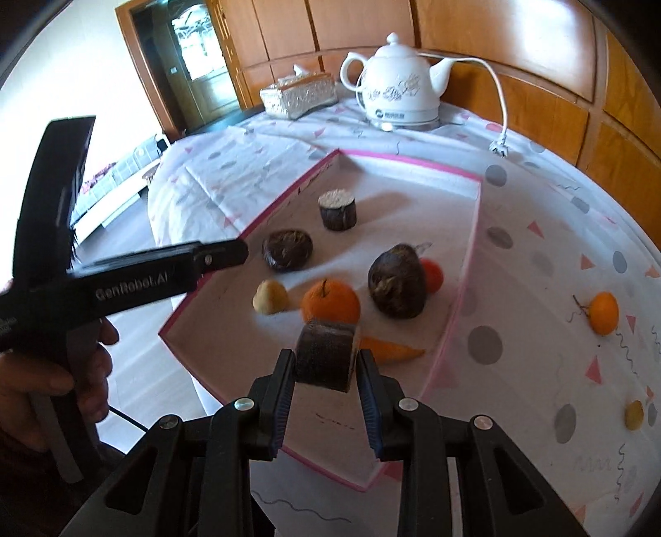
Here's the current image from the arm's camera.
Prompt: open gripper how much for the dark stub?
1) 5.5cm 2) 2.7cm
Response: 2

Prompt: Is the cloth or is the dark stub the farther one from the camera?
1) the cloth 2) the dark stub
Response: 1

